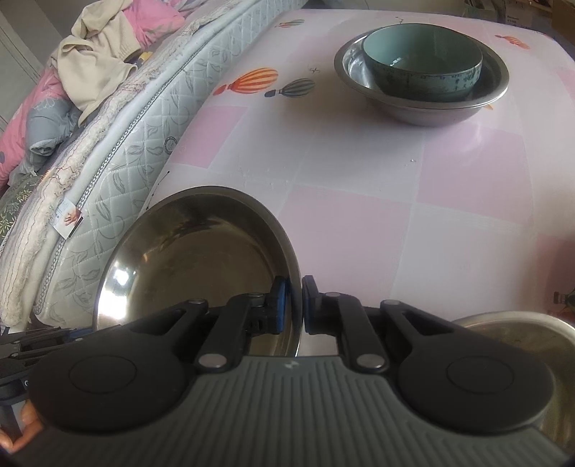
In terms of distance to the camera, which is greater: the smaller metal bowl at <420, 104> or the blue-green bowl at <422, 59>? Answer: the blue-green bowl
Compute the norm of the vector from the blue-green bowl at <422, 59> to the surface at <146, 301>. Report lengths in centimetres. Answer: 34.1 cm
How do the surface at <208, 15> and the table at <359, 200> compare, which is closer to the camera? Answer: the table at <359, 200>
